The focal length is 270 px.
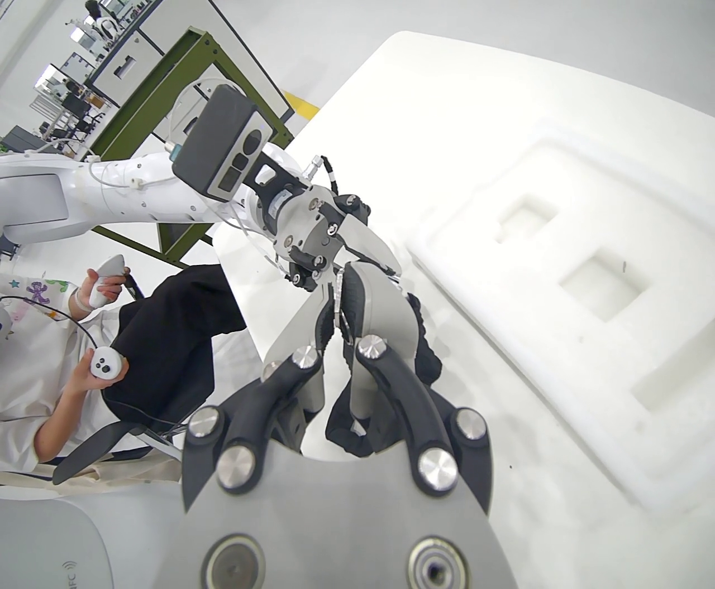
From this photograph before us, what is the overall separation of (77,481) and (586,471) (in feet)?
3.356

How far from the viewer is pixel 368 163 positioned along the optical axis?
0.438 metres

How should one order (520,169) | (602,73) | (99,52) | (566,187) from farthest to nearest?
(99,52) > (602,73) > (520,169) > (566,187)

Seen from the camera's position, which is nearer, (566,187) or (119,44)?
(566,187)

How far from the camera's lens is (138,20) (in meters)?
1.216

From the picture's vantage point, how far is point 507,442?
24.1cm

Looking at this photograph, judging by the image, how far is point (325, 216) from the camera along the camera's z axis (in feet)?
0.705

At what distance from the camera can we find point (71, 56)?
12.349 feet

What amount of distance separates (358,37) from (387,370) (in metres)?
2.561

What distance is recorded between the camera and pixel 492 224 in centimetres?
27.7

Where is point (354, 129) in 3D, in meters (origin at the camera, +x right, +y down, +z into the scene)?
(0.015, -0.287, 0.482)

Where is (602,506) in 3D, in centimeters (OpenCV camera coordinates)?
(21.3, 18.3, 19.2)

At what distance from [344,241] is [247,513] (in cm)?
16.4

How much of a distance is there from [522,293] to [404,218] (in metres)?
0.183

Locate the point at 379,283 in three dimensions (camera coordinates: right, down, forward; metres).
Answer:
(0.013, 0.000, 0.107)

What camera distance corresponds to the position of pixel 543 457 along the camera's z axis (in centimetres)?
22.4

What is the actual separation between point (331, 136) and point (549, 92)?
1.161ft

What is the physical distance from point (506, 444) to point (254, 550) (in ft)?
0.914

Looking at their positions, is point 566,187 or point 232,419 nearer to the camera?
point 232,419

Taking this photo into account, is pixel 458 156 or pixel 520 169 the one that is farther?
pixel 458 156

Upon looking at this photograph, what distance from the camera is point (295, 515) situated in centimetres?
5.1

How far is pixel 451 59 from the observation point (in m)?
0.420

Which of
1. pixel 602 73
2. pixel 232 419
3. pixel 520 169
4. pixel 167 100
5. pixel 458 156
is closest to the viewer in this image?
pixel 232 419
